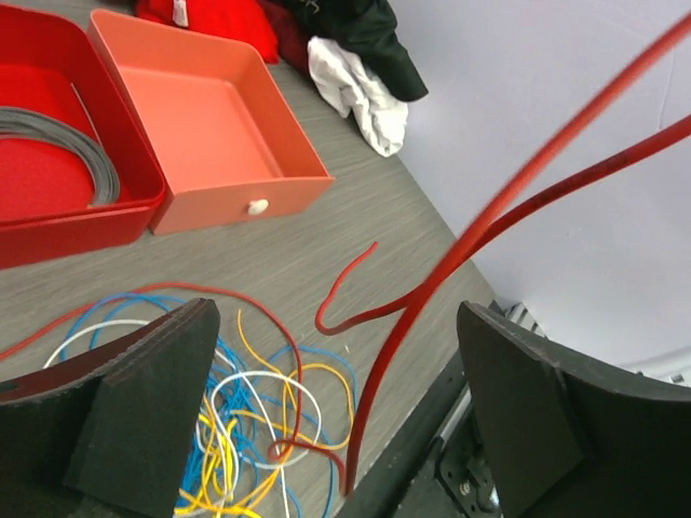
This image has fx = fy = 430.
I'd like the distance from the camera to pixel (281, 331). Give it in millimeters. Its depth is about 393 mm.
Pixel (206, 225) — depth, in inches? Its depth is about 15 in.
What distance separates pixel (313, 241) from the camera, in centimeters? The camera is 48 cm from pixel (313, 241).
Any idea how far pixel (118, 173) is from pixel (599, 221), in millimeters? 632 mm
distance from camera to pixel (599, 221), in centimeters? I'd say 63 cm.
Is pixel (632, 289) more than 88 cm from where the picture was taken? nope
